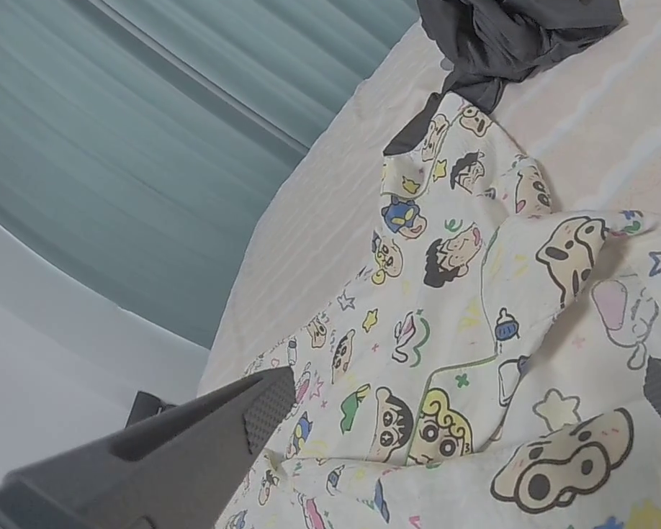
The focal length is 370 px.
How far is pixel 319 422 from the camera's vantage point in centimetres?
34.0

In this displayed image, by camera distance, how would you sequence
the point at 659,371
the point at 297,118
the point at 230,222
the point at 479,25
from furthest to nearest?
the point at 230,222 > the point at 297,118 > the point at 479,25 > the point at 659,371

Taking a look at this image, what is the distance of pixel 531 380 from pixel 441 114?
0.272 meters

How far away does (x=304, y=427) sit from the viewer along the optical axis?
1.201ft

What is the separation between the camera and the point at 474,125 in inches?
12.04

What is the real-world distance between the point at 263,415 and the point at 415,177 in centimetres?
30.8

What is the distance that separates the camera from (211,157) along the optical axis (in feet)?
5.831

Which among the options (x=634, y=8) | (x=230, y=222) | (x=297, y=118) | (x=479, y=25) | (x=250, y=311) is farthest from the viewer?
(x=230, y=222)

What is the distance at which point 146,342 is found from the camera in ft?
8.057

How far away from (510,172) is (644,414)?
0.638 feet

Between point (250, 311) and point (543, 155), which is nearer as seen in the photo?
point (543, 155)

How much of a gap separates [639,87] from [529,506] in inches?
9.72

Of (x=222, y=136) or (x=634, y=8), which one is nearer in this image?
(x=634, y=8)

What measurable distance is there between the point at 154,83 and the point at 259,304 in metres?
1.288

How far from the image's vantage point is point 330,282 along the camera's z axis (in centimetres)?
51.7

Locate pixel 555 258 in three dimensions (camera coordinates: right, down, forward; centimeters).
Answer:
(10.7, 0.0, 15.8)

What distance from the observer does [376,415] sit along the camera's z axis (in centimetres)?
27.6

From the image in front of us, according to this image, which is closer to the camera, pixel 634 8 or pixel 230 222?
pixel 634 8

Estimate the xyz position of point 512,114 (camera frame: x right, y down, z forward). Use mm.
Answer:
(160, -135, 289)

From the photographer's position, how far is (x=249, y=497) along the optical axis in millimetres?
415

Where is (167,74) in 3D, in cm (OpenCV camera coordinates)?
(-76.4, -77.5, 152.5)

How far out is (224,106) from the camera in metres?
1.596

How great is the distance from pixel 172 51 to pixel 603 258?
1.771 m
